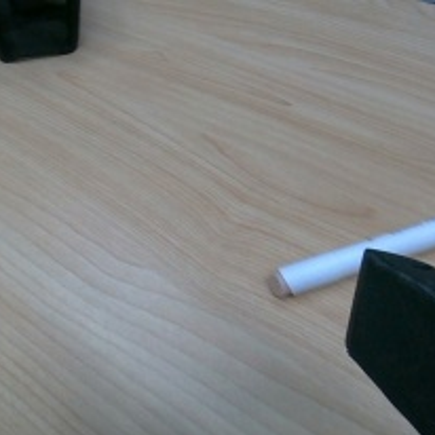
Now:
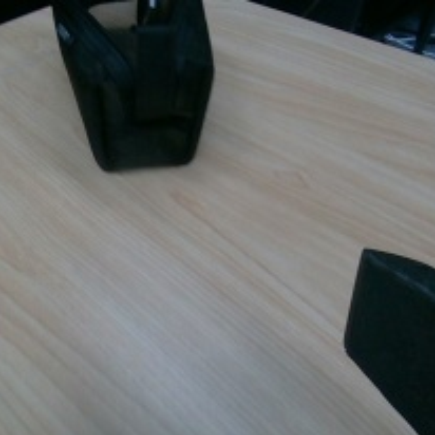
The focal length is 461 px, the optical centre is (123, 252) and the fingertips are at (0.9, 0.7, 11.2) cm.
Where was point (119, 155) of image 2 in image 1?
[13, 45]
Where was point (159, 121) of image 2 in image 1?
[38, 11]
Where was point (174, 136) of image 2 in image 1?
[56, 28]
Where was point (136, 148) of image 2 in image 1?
[26, 40]
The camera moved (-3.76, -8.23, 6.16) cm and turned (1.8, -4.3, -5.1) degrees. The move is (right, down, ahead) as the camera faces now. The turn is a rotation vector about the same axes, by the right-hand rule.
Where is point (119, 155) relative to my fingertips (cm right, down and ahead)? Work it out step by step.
Same point in image 1: (13, 45)
Lens distortion: small
With the camera's turn undone = (13, 45) rotated by (-1.8, 4.3, 5.1) degrees = (68, 58)
Parallax in y = 58 - 155 = -97 px
Pixels from centre = 58 - 252 = -194 px
Depth = (focal length * move down - pixels from centre * move ahead) / parallax = (461 * (-8.23) - (-194) * 6.16) / (-97) = (-3794.03 - (-1195.04)) / (-97) = -2598.99 / (-97) = 26.8 cm
Right of the camera = (x - centre x) * depth / focal length = (119 - 123) * 26.8 / 461 = -0.2 cm
Down from the camera = (y - centre y) * depth / focal length = (155 - 252) * 26.8 / 461 = -5.6 cm
Offset = (right, down, depth) - fingertips = (-0.2, -5.6, 26.8) - (0.9, 0.7, 11.2) = (-1.1, -6.3, 15.6) cm
Between the fingers? no
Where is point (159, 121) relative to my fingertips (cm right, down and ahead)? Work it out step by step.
Same point in image 1: (38, 11)
Lens distortion: small
With the camera's turn undone = (38, 11) rotated by (-1.8, 4.3, 5.1) degrees = (95, 26)
Parallax in y = 26 - 121 = -95 px
Pixels from centre = 26 - 252 = -226 px
Depth = (focal length * move down - pixels from centre * move ahead) / parallax = (461 * (-8.23) - (-226) * 6.16) / (-95) = (-3794.03 - (-1392.16)) / (-95) = -2401.87 / (-95) = 25.3 cm
Right of the camera = (x - centre x) * depth / focal length = (159 - 123) * 25.3 / 461 = 2.0 cm
Down from the camera = (y - centre y) * depth / focal length = (121 - 252) * 25.3 / 461 = -7.2 cm
Offset = (right, down, depth) - fingertips = (2.0, -7.2, 25.3) - (0.9, 0.7, 11.2) = (1.1, -7.9, 14.1) cm
Between the fingers? no
